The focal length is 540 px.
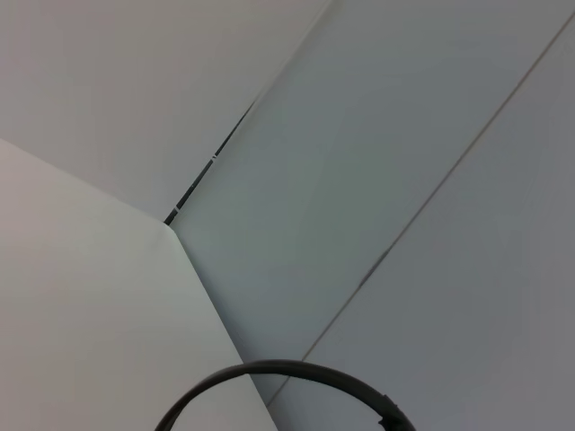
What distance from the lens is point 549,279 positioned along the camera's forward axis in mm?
429

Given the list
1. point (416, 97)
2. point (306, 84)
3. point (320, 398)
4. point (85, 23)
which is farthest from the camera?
point (306, 84)

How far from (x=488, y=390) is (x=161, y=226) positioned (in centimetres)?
55.0

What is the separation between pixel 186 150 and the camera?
2.679 feet

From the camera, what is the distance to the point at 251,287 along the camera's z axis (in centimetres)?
67.8

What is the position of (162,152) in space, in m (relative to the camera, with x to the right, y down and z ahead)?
(-0.193, -0.095, 0.802)

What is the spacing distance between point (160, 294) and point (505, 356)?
1.212ft

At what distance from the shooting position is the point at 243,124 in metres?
0.83

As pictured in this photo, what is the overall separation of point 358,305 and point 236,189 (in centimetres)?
30.4

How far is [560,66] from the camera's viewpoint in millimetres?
496

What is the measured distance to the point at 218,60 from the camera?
0.77m

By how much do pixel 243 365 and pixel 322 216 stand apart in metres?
0.19

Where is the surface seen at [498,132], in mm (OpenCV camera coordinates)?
(193, -79, 516)

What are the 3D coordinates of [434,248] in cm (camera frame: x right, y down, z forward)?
(13.3, 3.0, 51.6)

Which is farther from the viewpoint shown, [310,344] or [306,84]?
[306,84]

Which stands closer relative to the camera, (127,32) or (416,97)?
(416,97)

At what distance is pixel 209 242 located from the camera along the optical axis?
0.78 metres

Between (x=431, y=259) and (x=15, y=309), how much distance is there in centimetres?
35.7

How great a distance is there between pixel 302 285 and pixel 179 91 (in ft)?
1.12

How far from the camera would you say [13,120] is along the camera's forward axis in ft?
2.29

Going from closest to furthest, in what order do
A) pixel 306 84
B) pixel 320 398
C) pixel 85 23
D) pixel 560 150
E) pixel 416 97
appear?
1. pixel 560 150
2. pixel 320 398
3. pixel 416 97
4. pixel 85 23
5. pixel 306 84

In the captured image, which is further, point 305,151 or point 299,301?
point 305,151

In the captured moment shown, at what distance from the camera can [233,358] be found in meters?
0.60
